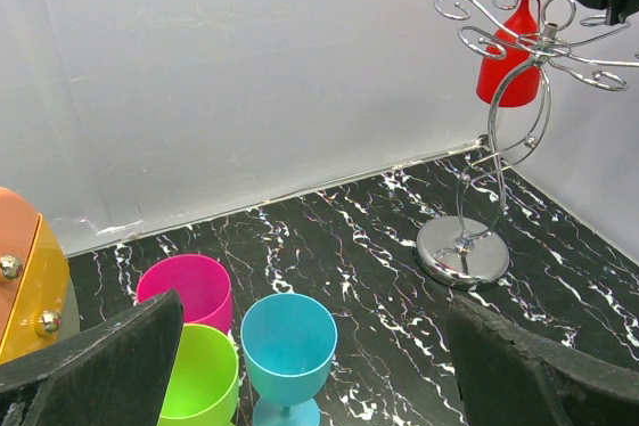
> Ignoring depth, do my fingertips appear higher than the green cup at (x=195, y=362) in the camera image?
yes
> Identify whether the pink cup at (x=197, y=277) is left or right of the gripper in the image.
left
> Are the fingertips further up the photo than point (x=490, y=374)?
yes
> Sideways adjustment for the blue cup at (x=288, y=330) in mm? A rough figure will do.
27 left
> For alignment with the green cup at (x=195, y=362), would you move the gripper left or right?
left
